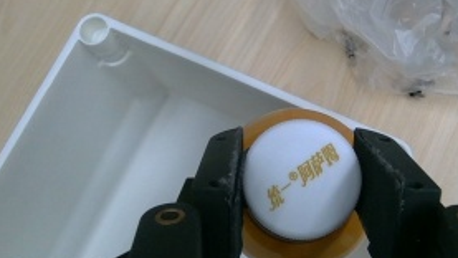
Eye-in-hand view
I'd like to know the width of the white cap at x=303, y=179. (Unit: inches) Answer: 1.1 in
